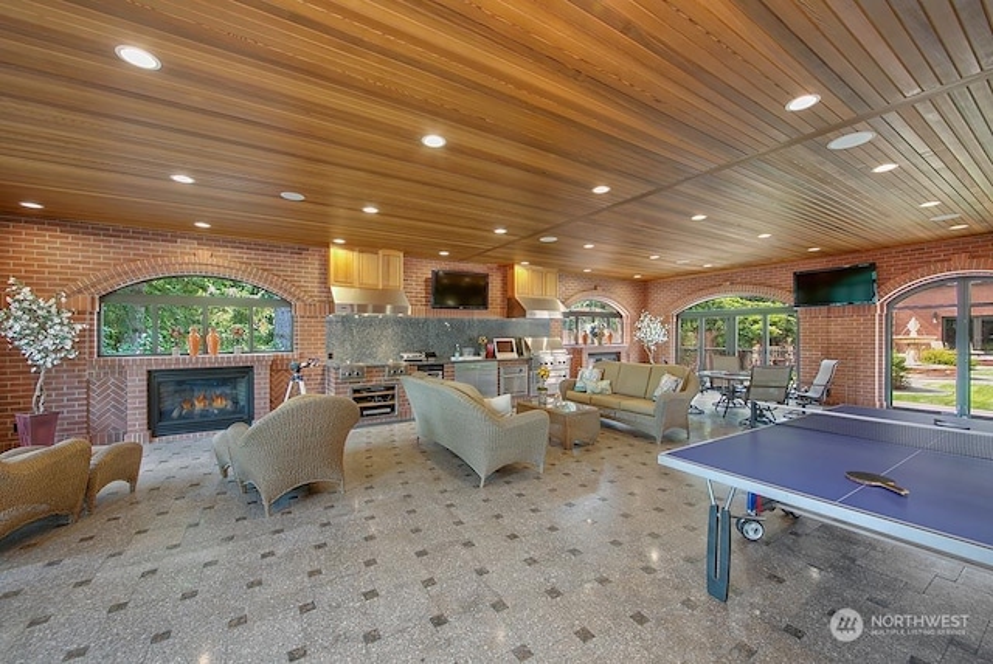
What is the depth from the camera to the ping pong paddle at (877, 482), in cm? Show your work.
Edge pixels: (845, 474), (909, 491)
Physical size across the line of sight ≈ 28.9 cm
Size in pixels = √((909 − 845)² + (491 − 474)²) = 66 px
Focal length ≈ 410 px
Depth = focal length × physical size / size in pixels = 410 × 28.9 / 66 = 179.5 cm
